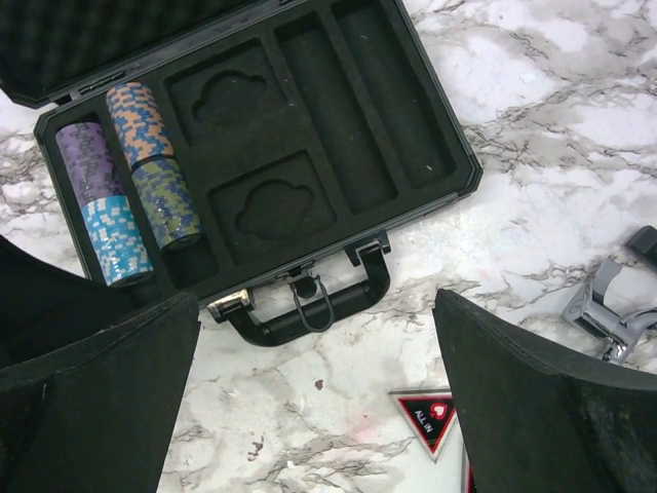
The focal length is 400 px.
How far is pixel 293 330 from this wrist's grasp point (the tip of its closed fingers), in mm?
211

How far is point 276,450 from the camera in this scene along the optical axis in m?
0.36

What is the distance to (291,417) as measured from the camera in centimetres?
36.6

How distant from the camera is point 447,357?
135mm

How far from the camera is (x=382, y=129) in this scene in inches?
12.72

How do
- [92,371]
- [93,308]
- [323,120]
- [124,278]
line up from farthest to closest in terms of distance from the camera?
1. [323,120]
2. [124,278]
3. [93,308]
4. [92,371]

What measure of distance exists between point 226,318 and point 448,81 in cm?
29.5

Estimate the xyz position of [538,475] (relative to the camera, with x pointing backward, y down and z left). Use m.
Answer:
(-0.077, 0.044, -0.040)

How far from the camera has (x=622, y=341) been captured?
1.090ft

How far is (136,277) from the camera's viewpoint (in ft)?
1.07

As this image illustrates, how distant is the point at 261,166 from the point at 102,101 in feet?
0.50

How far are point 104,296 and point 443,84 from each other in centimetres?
33.4

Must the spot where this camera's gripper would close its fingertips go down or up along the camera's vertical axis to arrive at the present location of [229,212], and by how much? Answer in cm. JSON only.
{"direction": "up", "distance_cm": 5.1}

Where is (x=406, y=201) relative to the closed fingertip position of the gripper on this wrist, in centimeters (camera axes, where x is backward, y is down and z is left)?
(-17.0, -5.7, -6.5)

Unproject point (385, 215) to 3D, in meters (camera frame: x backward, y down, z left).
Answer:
(-0.319, -0.027, -0.043)

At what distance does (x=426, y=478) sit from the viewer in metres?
0.35

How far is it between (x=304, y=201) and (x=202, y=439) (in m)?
0.24

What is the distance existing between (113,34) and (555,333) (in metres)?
0.47

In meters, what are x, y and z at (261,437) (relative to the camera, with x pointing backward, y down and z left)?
(-0.367, 0.172, 0.065)

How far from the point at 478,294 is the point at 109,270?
31.3 cm

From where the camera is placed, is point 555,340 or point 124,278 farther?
point 555,340

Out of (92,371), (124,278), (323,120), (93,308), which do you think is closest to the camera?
(92,371)

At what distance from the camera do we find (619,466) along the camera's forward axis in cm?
5.8

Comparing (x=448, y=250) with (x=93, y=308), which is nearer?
(x=93, y=308)

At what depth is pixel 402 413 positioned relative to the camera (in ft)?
1.16

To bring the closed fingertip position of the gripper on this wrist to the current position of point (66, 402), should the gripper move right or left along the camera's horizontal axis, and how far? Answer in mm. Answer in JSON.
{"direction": "left", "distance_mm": 44}

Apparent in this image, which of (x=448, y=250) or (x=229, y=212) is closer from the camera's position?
(x=229, y=212)
